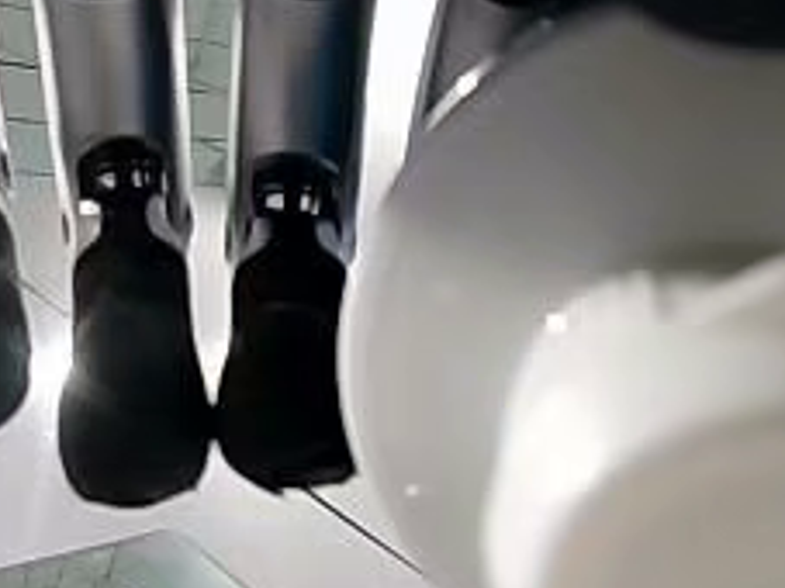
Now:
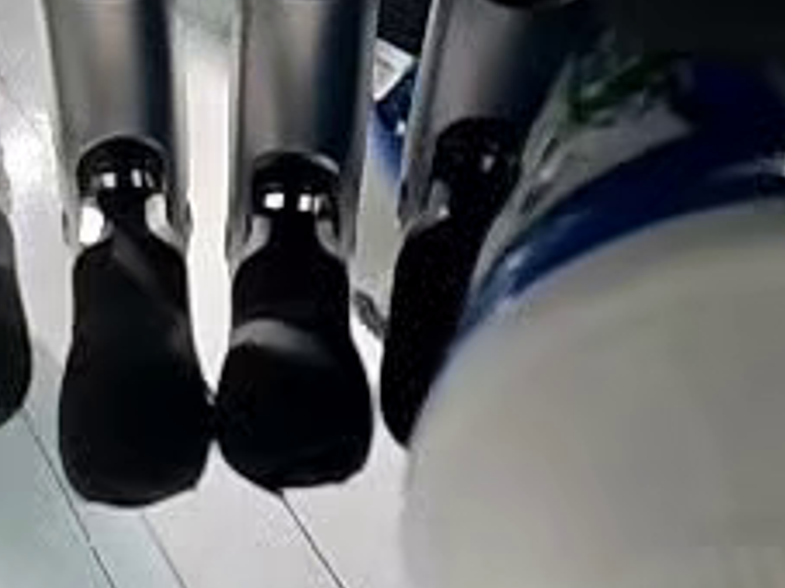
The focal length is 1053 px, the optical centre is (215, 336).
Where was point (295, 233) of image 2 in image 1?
on the gripper
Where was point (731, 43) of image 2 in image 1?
on the gripper
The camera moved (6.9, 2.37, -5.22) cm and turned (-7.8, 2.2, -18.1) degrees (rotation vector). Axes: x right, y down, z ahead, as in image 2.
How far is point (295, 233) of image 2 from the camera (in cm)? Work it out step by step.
Match in image 1: it moves with the camera, so can't triangulate
Depth by eye ≈ 12.5 cm
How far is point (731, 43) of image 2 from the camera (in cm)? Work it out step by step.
Match in image 1: it moves with the camera, so can't triangulate
Depth by eye ≈ 7.0 cm
